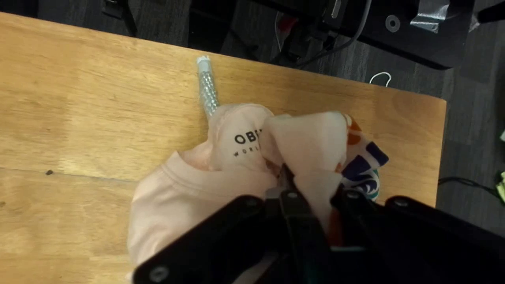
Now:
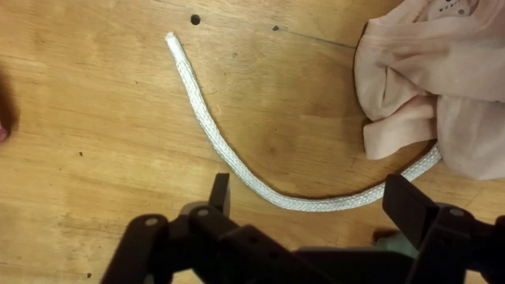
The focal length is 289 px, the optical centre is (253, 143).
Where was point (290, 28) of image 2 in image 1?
[66, 171]
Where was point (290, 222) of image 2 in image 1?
out of view
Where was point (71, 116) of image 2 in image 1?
out of view
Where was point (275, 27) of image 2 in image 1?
[49, 172]
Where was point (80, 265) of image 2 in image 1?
out of view
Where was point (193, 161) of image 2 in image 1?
out of view
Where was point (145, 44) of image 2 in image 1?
out of view
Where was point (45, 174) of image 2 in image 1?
out of view
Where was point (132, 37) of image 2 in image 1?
out of view
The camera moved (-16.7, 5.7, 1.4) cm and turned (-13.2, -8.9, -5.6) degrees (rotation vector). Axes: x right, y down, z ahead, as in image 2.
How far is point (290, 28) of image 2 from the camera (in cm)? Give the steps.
In image 1: (66, 171)
Lens distortion: small
Corrected for the turn = (66, 171) rotated by (13.2, 8.9, 5.6) degrees = (124, 89)
Parallax in x = 124 - 290 = -166 px
Pixels from centre = 124 - 253 = -129 px
Depth = (focal length × move right - pixels from centre × move ahead) / parallax = (289 × (-16.7) - (-129) × 1.4) / (-166) = (-4826.3 - (-180.6)) / (-166) = -4645.7 / (-166) = 28.0 cm
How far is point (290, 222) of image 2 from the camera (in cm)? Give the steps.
In image 1: out of view, so can't triangulate
Estimated depth ≈ 33.5 cm
